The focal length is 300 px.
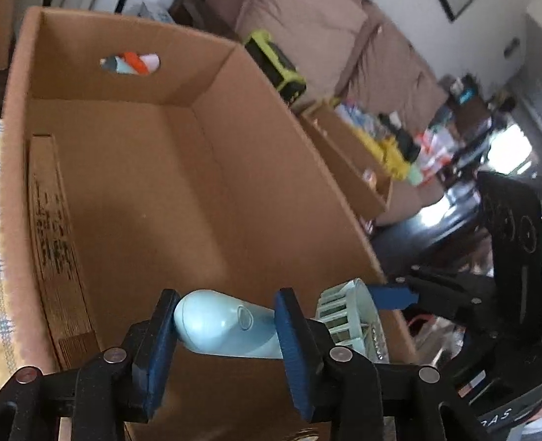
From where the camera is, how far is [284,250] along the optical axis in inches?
11.80

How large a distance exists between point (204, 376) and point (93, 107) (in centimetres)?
29.1

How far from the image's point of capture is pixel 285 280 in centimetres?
30.2

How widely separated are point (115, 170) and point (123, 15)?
0.155 metres

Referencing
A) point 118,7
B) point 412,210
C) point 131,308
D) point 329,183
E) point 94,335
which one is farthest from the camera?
point 412,210

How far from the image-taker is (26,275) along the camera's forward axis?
3.34 inches

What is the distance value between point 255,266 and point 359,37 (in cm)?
115.1

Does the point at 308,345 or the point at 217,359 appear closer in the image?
the point at 308,345

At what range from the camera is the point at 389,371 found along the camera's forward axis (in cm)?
7.7

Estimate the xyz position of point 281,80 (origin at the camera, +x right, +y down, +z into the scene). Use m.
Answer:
(0.025, -0.246, 0.497)

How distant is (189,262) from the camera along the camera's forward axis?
26.0cm

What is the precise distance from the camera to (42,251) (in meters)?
0.168

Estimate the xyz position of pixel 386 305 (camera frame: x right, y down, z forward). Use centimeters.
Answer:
(8.4, 5.9, 20.2)

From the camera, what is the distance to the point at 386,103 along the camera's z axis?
4.512 feet

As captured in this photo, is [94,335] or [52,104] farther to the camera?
[52,104]

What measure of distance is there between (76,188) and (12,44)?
537 mm

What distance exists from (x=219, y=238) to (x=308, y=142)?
4.94 inches

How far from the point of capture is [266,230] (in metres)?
0.314

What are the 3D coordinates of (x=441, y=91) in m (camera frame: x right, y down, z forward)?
(1.185, -0.847, 1.696)

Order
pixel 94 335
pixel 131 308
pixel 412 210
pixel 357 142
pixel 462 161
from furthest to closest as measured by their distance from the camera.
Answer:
pixel 462 161, pixel 412 210, pixel 357 142, pixel 131 308, pixel 94 335

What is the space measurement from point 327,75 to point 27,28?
3.309 feet

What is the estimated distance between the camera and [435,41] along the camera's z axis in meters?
1.574

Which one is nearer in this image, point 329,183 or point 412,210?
point 329,183
